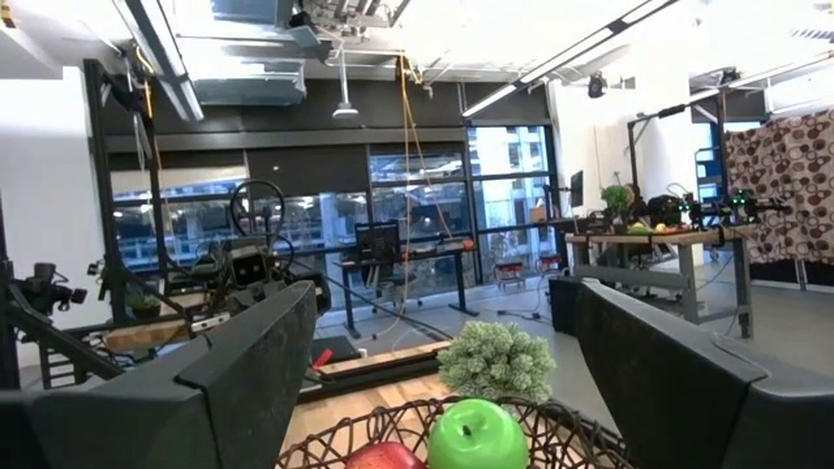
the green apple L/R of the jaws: Right
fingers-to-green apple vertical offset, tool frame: 207 millimetres down
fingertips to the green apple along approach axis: 150 millimetres
